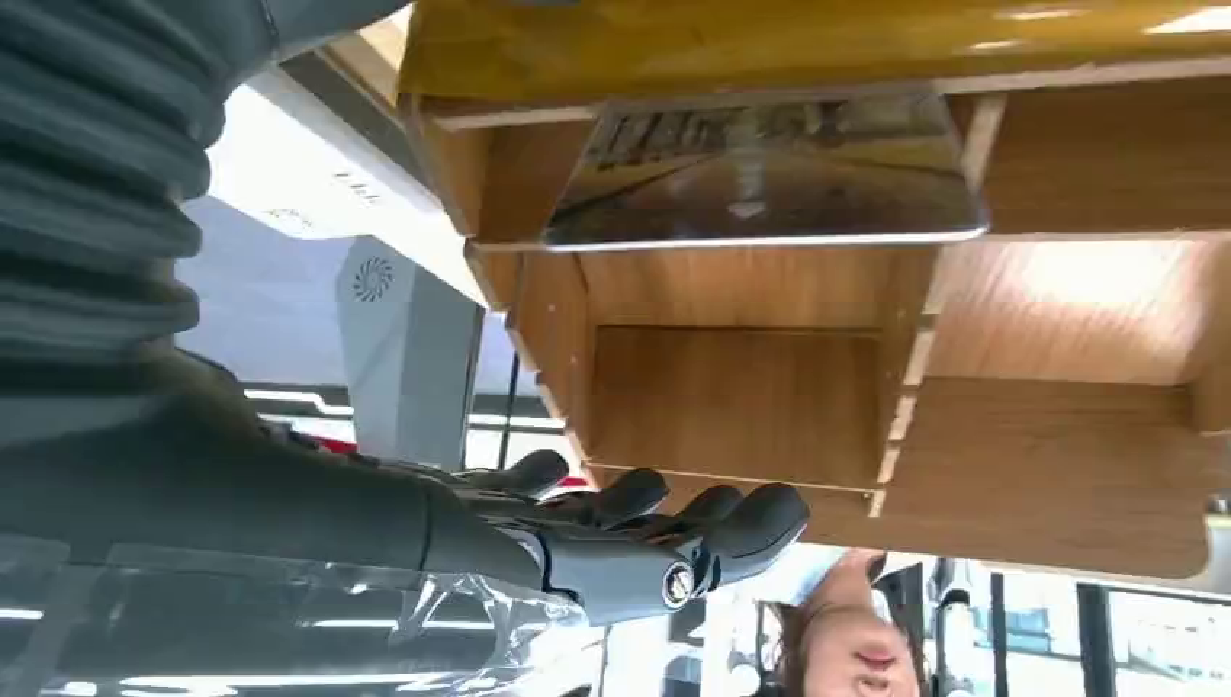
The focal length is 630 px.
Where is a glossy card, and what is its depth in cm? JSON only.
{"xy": [755, 167], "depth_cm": 8.9}
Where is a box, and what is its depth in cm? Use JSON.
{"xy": [755, 384], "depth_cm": 21.0}
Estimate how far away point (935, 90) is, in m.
0.095
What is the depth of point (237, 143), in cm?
20.7
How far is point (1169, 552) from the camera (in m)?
0.188
